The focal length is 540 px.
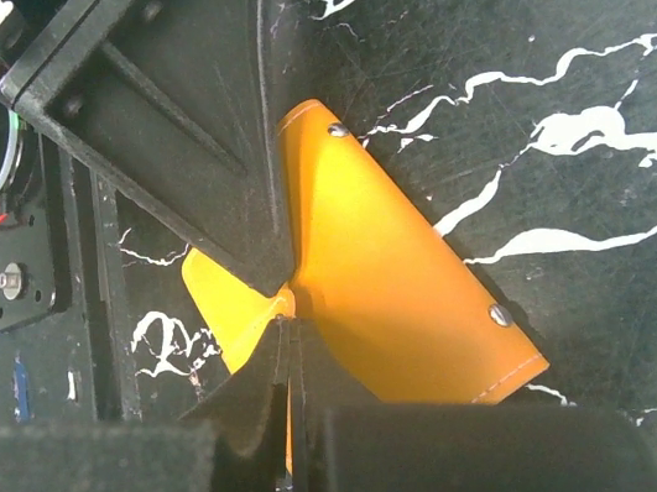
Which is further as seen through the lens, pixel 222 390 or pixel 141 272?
pixel 141 272

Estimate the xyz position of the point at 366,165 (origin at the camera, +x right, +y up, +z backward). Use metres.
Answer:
(0.011, 0.023, -0.157)

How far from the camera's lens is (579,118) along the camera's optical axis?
0.448 ft

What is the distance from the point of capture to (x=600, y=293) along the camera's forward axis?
131 mm

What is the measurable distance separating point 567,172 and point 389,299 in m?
0.06

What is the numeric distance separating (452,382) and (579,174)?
0.197 feet

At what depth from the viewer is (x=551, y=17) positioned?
0.14m

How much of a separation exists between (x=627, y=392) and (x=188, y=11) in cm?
13.9

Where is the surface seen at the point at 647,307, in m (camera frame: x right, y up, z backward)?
(0.073, -0.014, -0.126)

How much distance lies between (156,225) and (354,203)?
0.347ft

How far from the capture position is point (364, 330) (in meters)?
0.15

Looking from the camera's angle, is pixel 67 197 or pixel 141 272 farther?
pixel 67 197

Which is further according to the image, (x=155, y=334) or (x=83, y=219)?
(x=83, y=219)

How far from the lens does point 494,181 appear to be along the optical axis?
14.7 cm

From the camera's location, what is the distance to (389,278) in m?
0.15

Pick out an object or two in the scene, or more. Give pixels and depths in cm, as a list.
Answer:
- card holder [392, 279]: 14.6 cm

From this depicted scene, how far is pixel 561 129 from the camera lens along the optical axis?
0.14 metres

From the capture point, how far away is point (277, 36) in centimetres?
19.4
